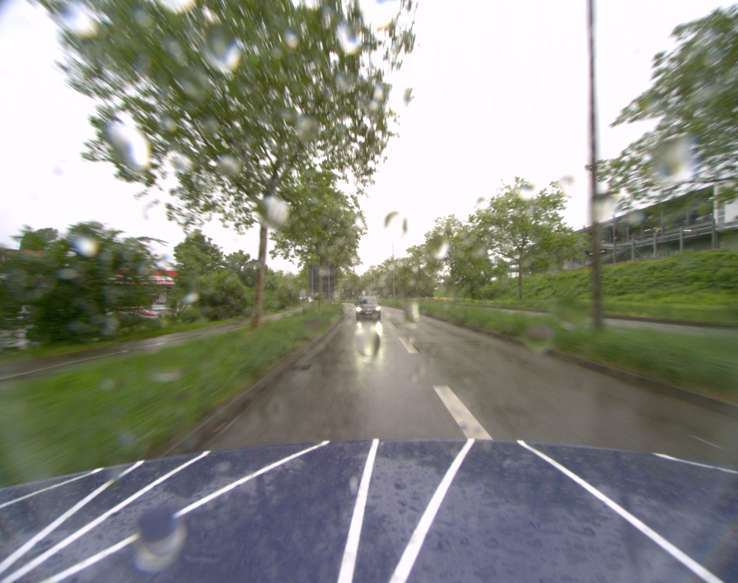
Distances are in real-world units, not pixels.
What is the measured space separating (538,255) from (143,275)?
89.1 ft

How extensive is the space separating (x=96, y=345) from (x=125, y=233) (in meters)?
5.19

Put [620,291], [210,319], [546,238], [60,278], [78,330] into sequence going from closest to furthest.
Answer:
1. [60,278]
2. [78,330]
3. [210,319]
4. [546,238]
5. [620,291]

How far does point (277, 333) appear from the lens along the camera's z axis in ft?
31.5

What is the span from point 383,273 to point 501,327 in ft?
206

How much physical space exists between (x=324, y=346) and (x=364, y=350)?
1760 millimetres

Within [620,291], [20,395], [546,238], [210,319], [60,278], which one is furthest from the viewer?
[620,291]

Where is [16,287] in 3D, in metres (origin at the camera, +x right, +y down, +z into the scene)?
(-11.18, -0.11, 9.30)

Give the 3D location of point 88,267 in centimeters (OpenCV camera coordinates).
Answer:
(-1017, -85, 1057)

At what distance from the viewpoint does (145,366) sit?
658 centimetres

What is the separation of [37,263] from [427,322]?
15.6 metres

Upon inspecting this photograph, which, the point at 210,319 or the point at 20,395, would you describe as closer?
the point at 20,395

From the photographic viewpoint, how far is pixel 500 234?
24.4m

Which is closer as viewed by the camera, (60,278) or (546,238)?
(60,278)

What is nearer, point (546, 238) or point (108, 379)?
point (108, 379)

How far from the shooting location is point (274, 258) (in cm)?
2459

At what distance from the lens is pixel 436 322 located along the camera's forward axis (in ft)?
51.0

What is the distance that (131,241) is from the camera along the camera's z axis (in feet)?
43.2

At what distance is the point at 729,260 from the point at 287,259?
38.8 meters

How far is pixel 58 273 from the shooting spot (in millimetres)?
11165

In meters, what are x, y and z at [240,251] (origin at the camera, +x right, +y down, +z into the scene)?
(-18.30, -5.74, 41.13)

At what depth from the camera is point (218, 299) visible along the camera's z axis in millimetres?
22940

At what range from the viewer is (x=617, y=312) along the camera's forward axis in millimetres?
14174
